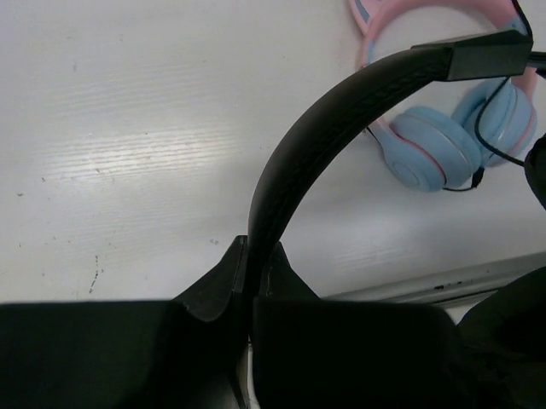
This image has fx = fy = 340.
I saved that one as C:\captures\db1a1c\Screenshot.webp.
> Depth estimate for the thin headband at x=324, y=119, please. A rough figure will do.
About 10 cm
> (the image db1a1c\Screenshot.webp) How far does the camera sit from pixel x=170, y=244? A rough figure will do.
About 34 cm
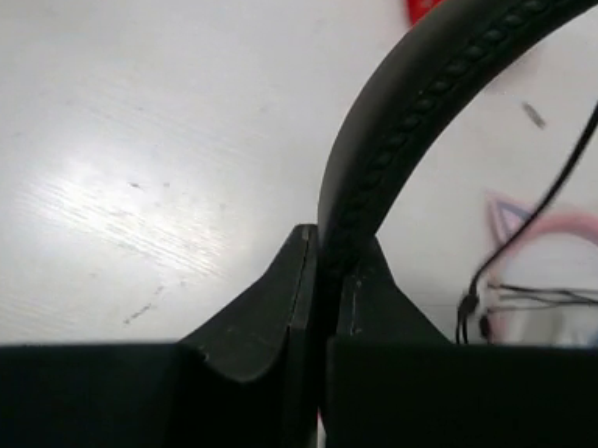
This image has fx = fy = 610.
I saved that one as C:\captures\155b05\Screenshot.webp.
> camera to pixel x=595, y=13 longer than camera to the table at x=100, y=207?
Yes
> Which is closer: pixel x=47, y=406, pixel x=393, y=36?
Pixel x=47, y=406
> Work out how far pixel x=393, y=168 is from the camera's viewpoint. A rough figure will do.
About 10 cm
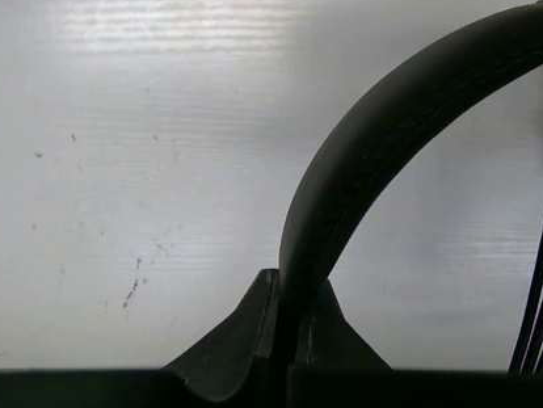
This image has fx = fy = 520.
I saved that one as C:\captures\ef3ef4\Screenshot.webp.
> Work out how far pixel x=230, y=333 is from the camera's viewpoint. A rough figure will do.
About 10 cm
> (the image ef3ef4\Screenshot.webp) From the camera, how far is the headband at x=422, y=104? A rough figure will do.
About 10 cm
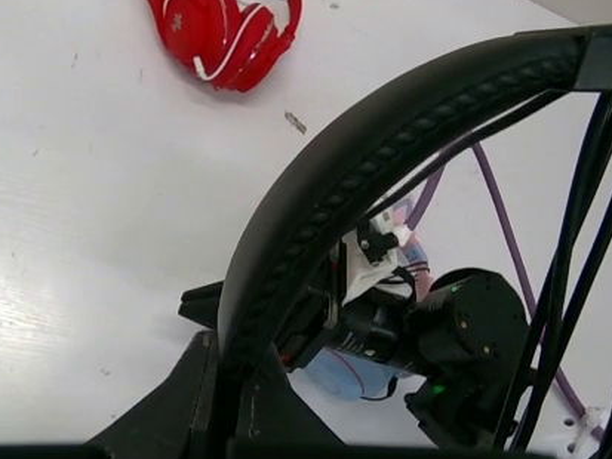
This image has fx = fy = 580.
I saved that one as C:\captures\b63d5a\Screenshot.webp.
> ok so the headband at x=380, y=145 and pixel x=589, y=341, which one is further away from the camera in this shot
Pixel x=589, y=341
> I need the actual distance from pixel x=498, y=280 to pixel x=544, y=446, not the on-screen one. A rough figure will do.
About 43 cm
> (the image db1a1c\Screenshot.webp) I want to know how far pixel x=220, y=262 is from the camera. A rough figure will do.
About 11 cm
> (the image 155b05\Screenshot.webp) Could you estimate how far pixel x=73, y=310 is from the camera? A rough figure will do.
About 52 cm
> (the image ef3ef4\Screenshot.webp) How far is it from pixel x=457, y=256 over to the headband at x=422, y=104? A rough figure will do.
About 27 cm
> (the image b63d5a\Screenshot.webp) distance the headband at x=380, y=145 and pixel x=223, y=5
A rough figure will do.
About 51 cm
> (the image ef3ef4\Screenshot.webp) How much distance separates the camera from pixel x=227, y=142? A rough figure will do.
About 33 cm
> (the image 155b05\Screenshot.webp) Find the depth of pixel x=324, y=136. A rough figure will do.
About 57 cm
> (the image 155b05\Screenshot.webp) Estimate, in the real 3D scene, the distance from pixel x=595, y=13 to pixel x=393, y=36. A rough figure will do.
About 24 cm
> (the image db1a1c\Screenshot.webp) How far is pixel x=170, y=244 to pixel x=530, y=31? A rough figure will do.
About 45 cm
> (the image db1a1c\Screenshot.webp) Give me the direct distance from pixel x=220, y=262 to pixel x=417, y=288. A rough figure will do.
About 34 cm
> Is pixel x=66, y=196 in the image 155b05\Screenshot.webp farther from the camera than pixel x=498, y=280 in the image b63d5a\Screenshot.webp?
Yes
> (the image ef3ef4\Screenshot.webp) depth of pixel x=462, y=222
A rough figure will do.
About 33 cm
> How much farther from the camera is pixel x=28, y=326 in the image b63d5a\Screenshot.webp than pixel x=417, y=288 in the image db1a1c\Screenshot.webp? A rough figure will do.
10 cm
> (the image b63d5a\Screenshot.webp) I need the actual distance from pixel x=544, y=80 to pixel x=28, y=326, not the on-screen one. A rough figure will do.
About 49 cm
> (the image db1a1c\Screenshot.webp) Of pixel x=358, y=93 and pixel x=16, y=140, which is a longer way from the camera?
Pixel x=16, y=140
